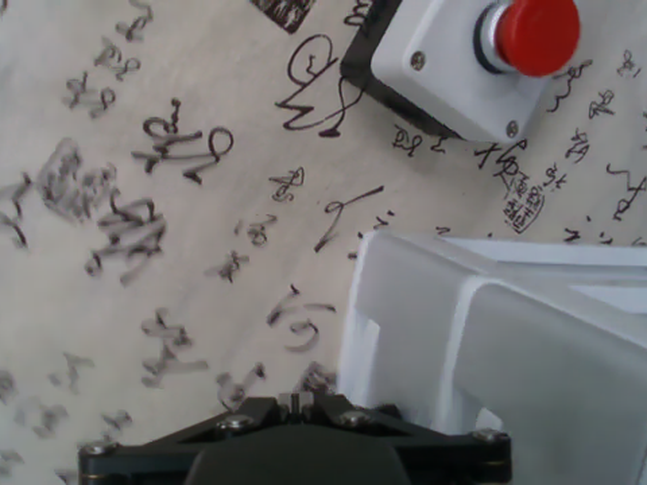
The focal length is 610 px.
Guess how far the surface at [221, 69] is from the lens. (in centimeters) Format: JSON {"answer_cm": 26.9}
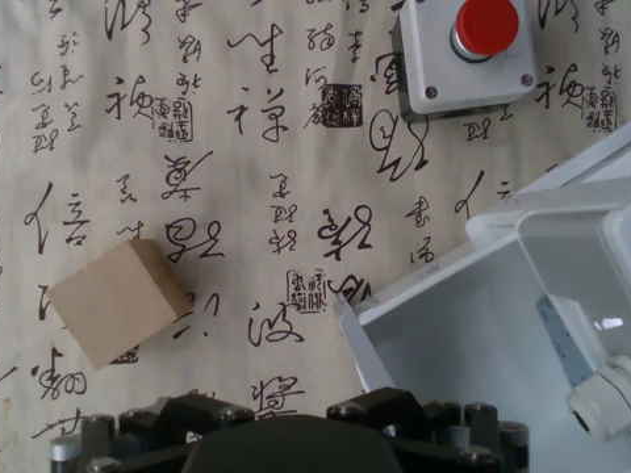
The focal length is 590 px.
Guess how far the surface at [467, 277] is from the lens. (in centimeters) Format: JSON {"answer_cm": 40.7}
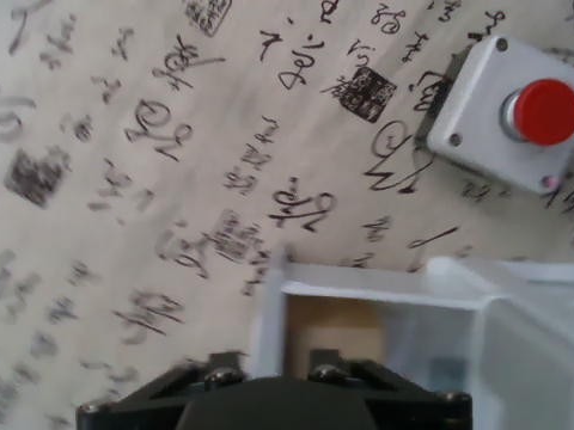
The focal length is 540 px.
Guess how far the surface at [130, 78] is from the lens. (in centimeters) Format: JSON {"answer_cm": 33.6}
